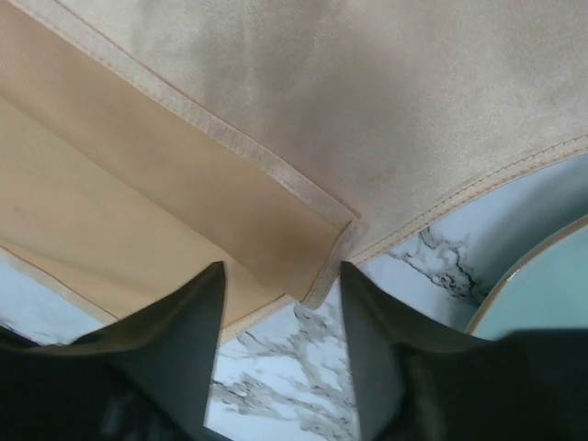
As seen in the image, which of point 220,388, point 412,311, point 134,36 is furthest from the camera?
point 220,388

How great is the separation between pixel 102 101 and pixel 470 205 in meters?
0.145

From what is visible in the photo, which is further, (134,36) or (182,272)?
(182,272)

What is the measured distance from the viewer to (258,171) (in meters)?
0.138

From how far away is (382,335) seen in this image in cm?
7.4

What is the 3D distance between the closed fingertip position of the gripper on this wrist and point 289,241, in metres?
0.012

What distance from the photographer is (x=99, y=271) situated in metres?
0.170

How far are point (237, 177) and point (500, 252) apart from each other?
0.120 m

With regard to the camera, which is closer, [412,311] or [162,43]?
[412,311]

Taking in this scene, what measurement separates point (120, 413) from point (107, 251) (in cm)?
11.7

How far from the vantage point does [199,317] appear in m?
0.103

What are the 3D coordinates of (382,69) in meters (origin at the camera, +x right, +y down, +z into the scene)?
(0.029, -0.051, 0.119)

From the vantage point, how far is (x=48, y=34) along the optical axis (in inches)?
4.52

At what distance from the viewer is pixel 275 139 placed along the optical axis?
0.134 m

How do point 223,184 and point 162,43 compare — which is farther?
point 223,184

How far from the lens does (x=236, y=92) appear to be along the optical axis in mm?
125

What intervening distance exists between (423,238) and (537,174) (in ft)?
0.164

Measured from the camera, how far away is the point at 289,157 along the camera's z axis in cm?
13.8

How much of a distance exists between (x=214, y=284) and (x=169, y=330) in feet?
0.136

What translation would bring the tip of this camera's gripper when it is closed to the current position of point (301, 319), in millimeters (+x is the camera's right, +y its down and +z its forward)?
(9, 31, 39)

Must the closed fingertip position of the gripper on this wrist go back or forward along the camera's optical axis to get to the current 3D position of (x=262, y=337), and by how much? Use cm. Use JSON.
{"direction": "forward", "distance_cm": 4.8}

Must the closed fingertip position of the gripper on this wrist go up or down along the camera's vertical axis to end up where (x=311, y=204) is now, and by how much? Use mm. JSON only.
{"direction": "up", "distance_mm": 27}

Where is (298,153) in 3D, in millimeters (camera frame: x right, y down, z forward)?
(1, -26, 137)

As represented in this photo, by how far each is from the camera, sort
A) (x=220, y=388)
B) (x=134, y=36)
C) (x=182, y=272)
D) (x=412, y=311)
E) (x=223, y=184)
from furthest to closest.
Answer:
(x=220, y=388)
(x=182, y=272)
(x=223, y=184)
(x=134, y=36)
(x=412, y=311)

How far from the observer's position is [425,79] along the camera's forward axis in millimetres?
121

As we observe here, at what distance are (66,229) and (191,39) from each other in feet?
0.331

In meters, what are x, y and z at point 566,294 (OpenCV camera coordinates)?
(0.118, 0.031, 0.155)
